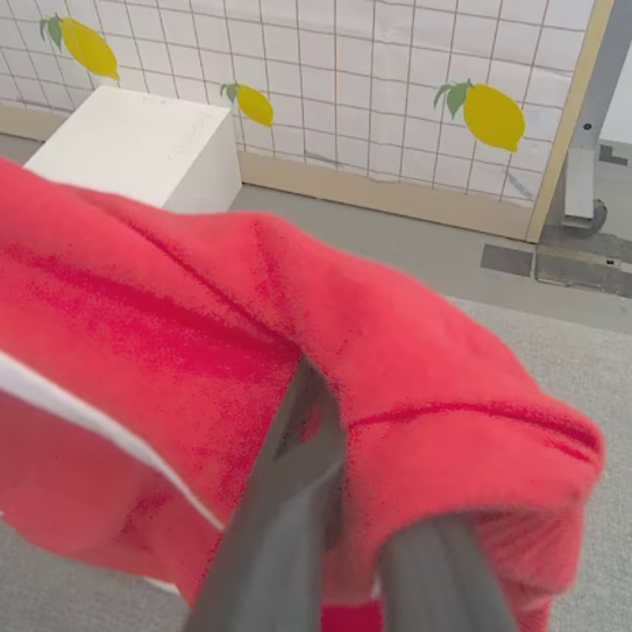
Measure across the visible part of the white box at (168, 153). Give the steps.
Physical span: about 26.2 cm
Edge pixels: (54, 133), (237, 166)
Span in pixels = sqrt((237 - 54)^2 + (166 - 133)^2) = 186 px
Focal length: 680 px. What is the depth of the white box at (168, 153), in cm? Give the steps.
Distance from the camera = focal length * physical span / span in pixels = 680 * 26.2 / 186 = 95.8 cm
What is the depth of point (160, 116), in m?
0.974
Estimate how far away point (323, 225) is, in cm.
101.2
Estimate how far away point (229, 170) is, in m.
1.026
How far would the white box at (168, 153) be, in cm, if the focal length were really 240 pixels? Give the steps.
Distance from the camera = focal length * physical span / span in pixels = 240 * 26.2 / 186 = 33.8 cm
